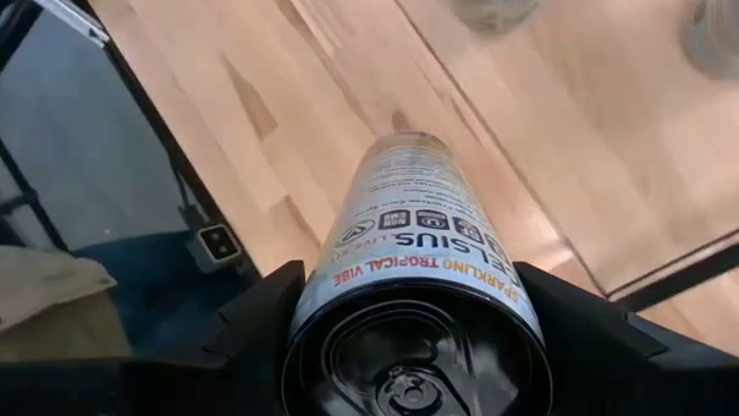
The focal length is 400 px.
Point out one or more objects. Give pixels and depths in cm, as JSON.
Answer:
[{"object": "can", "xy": [422, 283], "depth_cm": 7.3}]

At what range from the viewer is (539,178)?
237 millimetres

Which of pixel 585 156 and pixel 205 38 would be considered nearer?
pixel 585 156

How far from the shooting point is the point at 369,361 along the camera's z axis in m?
0.08

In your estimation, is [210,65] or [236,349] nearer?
[236,349]

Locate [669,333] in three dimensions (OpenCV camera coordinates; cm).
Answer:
(5.1, 2.1, 6.6)

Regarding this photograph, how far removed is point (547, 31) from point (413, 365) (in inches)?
8.70

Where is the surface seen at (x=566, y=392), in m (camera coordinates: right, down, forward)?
(0.040, 0.037, 0.078)

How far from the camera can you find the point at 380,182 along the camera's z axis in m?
0.12

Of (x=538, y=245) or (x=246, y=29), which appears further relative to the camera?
(x=246, y=29)

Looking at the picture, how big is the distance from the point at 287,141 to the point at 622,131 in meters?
0.34

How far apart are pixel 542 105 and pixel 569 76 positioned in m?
0.02

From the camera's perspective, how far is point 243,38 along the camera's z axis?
459mm

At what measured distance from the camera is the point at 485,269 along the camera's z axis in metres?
0.08

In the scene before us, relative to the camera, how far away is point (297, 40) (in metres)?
0.44

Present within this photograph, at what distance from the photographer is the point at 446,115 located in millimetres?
394

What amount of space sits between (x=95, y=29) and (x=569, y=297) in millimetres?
648

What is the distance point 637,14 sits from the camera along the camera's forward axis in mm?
209
